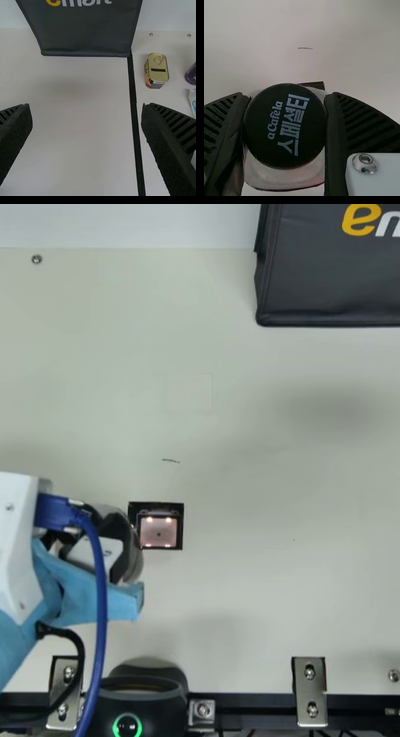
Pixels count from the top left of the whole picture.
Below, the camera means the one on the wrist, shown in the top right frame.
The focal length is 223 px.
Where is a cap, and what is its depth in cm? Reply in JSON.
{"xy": [284, 124], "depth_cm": 10.0}
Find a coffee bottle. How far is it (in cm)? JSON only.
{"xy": [286, 137], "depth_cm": 9.8}
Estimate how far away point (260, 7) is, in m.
0.366
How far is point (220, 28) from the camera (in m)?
0.346
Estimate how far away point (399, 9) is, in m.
0.407
